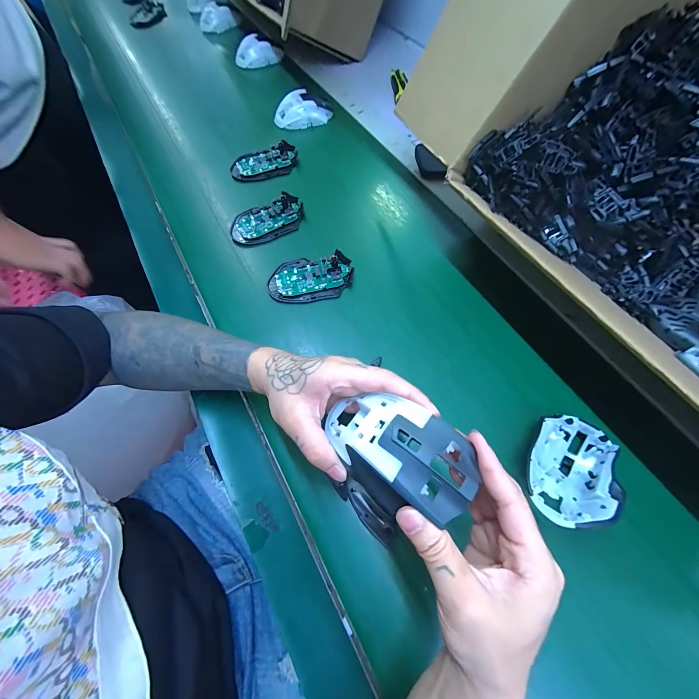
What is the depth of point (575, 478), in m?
0.267
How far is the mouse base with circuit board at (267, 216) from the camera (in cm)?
45.9
